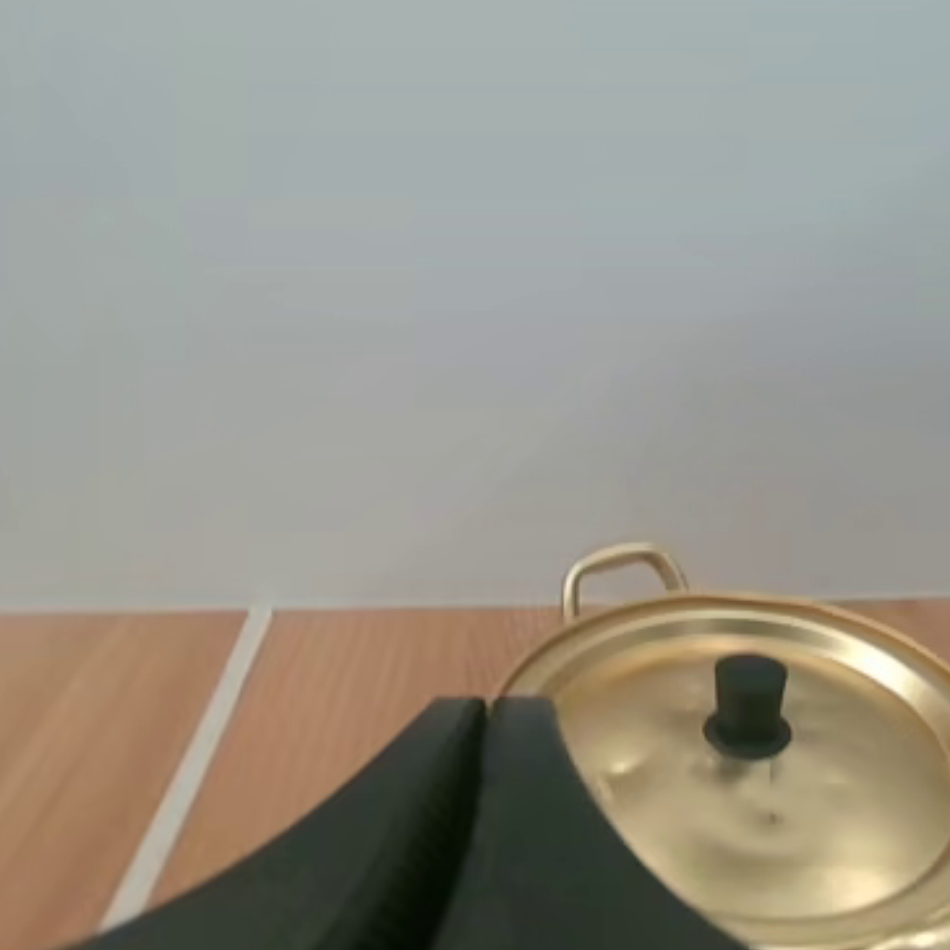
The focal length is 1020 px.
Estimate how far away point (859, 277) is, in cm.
47.0
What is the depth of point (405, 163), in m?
0.440
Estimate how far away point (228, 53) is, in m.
0.416
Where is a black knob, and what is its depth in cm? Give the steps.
Position in the image: (747, 726)
Edges: (747, 656), (747, 758)
Size in the image = 758 - 656 = 102 px
Actual size: about 3.2 cm
Distance from the camera = focal length * actual size / size in the image = 1020 * 3.2 / 102 = 32.0 cm
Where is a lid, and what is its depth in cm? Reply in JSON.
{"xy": [810, 779], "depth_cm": 31.2}
